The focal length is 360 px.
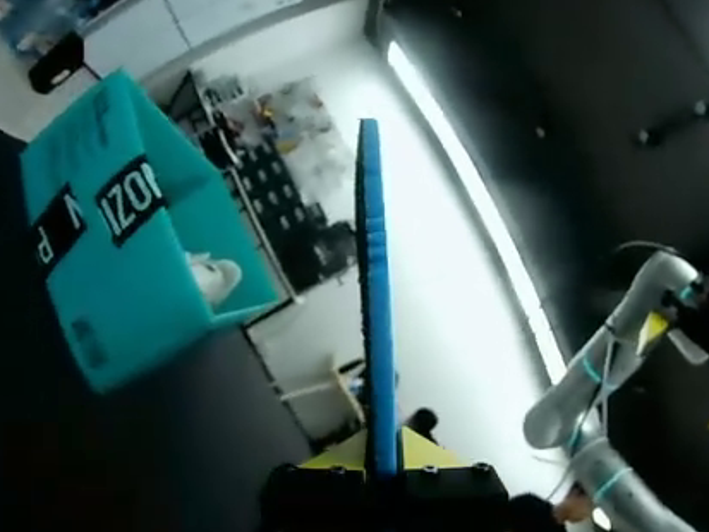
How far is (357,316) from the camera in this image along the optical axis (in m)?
3.168

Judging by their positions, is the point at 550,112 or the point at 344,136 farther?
the point at 344,136

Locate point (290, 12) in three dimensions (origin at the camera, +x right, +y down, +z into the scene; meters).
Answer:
(-0.634, -2.324, 2.703)

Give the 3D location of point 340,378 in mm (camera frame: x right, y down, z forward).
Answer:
(-112, 846, 2651)

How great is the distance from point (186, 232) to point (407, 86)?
9.918 ft

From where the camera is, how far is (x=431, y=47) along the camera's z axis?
10.088 feet

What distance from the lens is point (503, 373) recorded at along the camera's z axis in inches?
126.82

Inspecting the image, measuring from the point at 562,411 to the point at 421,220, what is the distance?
2.803 meters

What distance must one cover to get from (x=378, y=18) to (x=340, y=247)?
2.464 meters

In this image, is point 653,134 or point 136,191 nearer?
point 136,191

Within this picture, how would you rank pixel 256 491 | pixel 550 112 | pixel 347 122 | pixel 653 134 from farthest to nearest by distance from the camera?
pixel 347 122
pixel 550 112
pixel 653 134
pixel 256 491

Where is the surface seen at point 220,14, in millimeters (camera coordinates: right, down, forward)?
(-1160, -2105, 2344)

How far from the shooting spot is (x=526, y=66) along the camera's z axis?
2.521m

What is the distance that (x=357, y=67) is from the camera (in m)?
3.417

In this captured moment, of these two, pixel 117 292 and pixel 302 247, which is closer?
pixel 117 292

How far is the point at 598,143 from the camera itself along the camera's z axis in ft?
7.244

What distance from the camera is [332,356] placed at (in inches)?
123.20

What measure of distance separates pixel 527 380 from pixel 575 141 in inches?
92.03

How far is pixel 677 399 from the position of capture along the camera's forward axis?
2259 millimetres

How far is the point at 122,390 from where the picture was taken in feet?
1.022

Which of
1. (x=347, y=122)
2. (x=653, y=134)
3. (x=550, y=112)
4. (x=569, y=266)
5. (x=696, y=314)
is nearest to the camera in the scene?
(x=696, y=314)

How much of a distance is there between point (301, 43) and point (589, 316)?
3921 mm

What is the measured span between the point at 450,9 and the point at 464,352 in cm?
350.9
